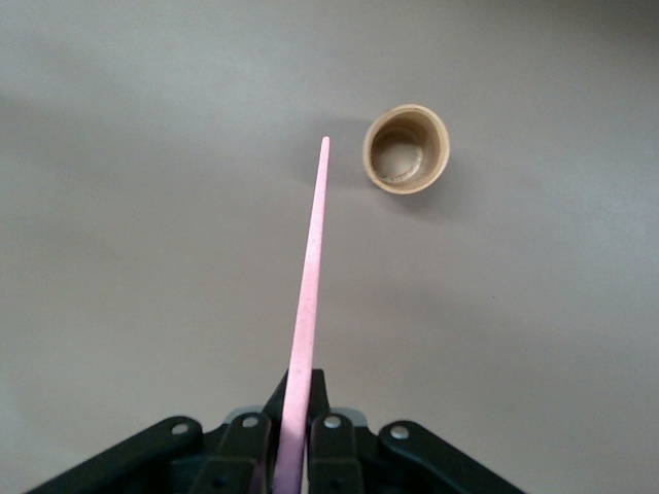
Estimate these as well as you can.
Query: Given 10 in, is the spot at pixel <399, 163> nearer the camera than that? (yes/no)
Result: no
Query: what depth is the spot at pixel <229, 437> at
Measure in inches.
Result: 4.3
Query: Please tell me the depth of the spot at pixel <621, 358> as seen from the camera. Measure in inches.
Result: 20.6
